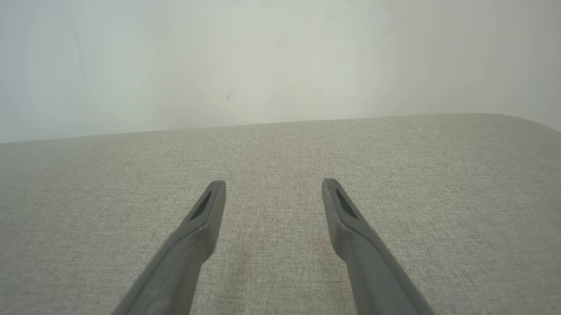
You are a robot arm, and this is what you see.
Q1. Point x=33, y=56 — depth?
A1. I'd estimate 476 millimetres.

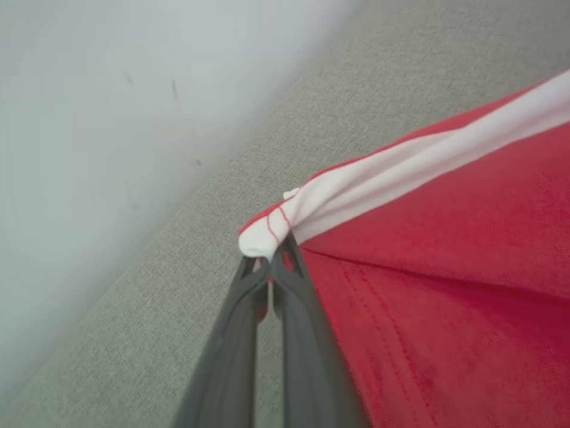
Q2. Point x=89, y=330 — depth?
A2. I'd estimate 180 millimetres.

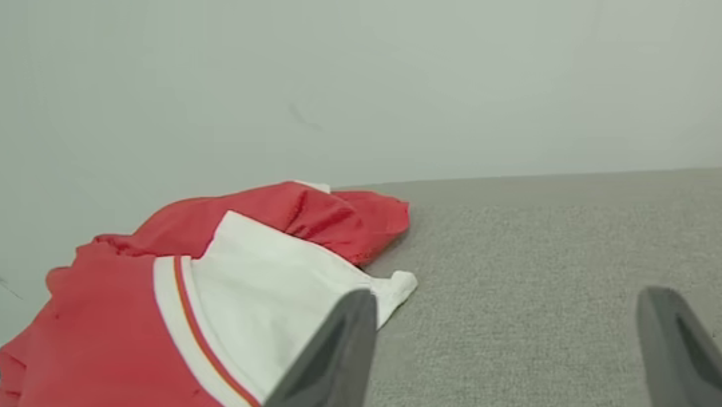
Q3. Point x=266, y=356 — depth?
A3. I'd estimate 317 millimetres.

